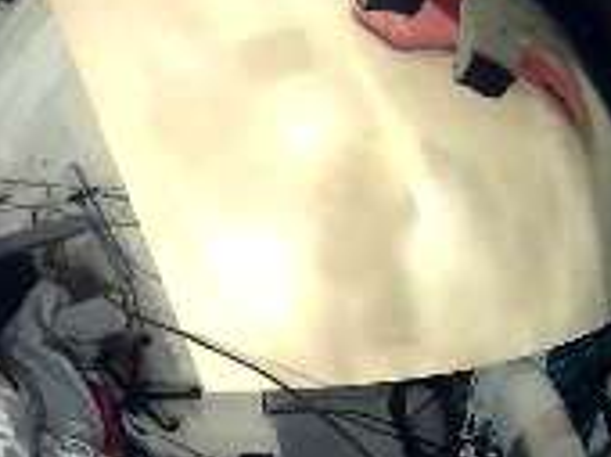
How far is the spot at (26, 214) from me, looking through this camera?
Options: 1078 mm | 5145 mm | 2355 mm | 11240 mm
1078 mm
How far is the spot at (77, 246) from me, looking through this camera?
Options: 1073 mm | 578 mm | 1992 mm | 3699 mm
1073 mm
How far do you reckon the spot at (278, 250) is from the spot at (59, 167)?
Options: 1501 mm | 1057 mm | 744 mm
1501 mm
